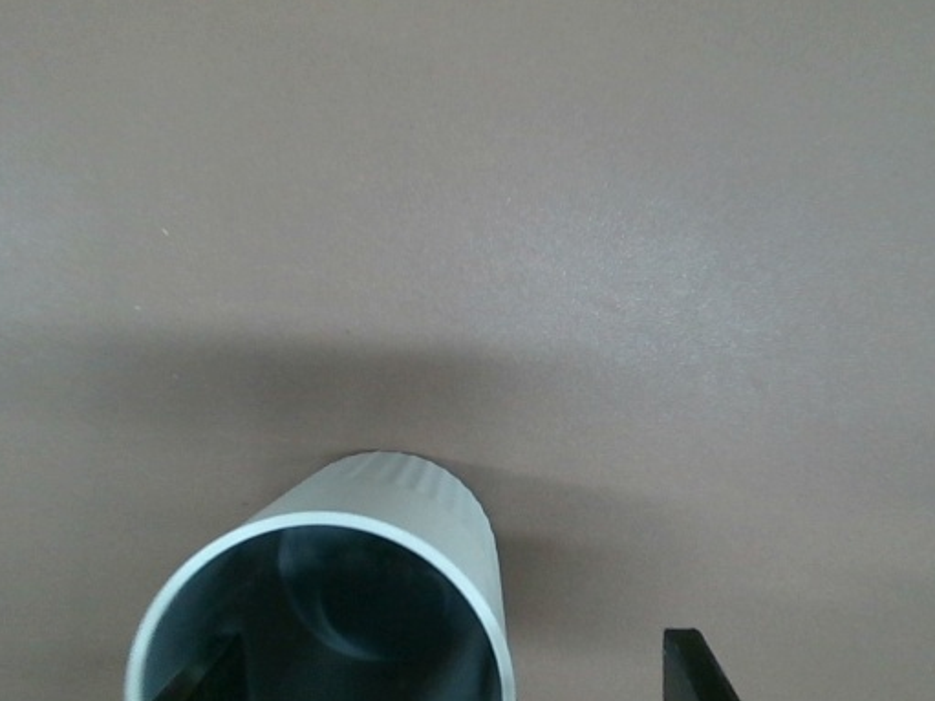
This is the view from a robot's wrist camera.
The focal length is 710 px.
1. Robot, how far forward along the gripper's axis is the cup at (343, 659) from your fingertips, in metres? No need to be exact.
0.06
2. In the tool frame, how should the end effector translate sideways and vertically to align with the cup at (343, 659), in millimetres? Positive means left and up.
40, -36
